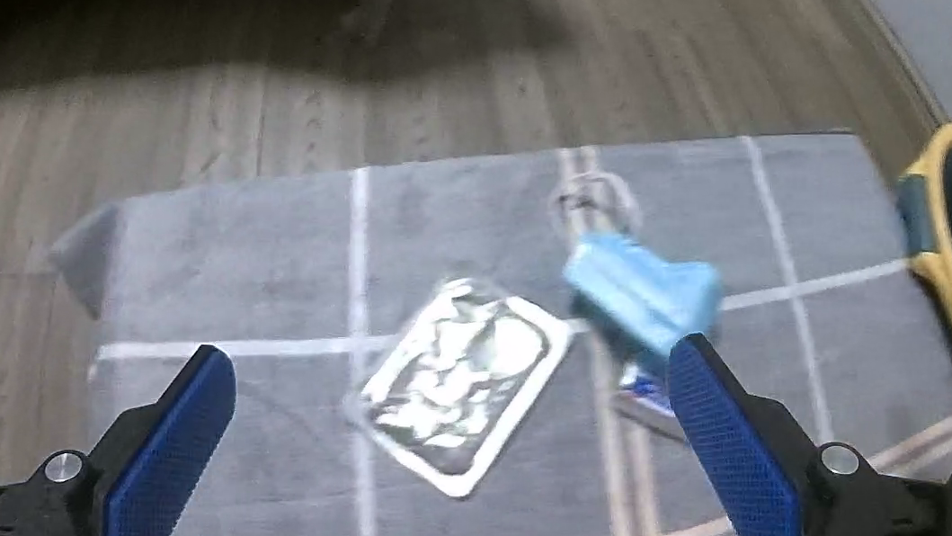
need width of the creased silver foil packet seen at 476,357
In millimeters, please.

68 millimeters.

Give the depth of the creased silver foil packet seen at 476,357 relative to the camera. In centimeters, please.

25.4 centimeters.

